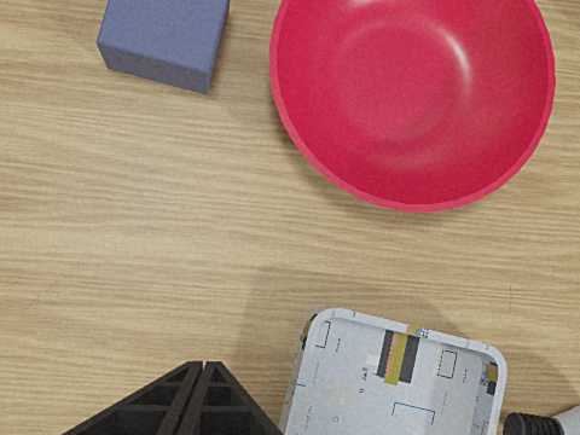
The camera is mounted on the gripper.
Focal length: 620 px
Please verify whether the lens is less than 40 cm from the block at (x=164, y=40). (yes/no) yes
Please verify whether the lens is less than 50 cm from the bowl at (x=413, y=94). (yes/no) yes
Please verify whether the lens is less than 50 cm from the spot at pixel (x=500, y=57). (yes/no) yes
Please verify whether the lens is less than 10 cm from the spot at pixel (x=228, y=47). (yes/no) no
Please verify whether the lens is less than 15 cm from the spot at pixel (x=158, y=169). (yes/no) no
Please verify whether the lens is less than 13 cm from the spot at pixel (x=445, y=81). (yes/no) no
